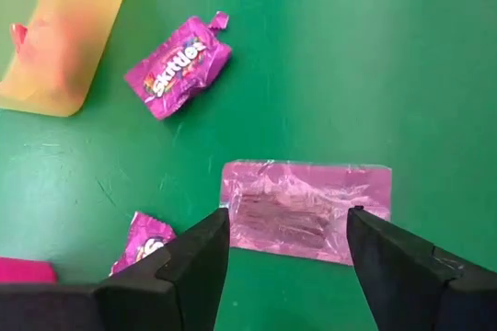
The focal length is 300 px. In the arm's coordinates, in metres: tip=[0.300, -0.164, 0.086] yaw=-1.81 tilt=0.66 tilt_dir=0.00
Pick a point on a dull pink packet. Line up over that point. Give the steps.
Dull pink packet: pixel (307, 211)
Spot straight below the gripper: (303, 236)
Error right in the image: about 0.003 m
Error up in the image: about 0.016 m
Image right, in the arm's axes = (cos(yaw), sin(yaw)) = (cos(-1.81), sin(-1.81)) = (-0.237, -0.972)
Image up, in the arm's axes = (-sin(yaw), cos(yaw)) = (0.972, -0.237)
Move = error right * image right + error up * image up = 0.003 * (-0.237, -0.972) + 0.016 * (0.972, -0.237) = (0.015, -0.007) m
Goal = tip + move = (0.300, -0.164) + (0.015, -0.007) = (0.315, -0.171) m
Distance to move = sqrt(0.015^2 + (-0.007)^2) = 0.017 m
Lined up before moving (within 0.02 m)? 0.017 < 0.02, so yes
